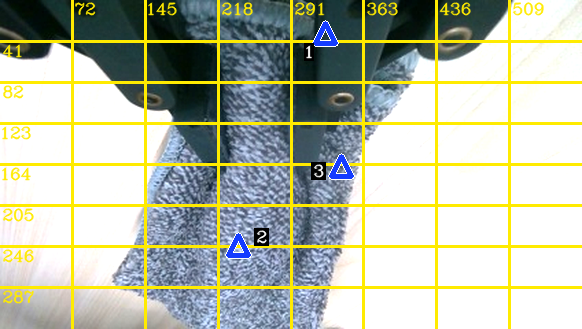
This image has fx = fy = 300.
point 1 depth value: 0.05 meters
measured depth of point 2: 0.10 meters
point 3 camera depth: 0.10 meters
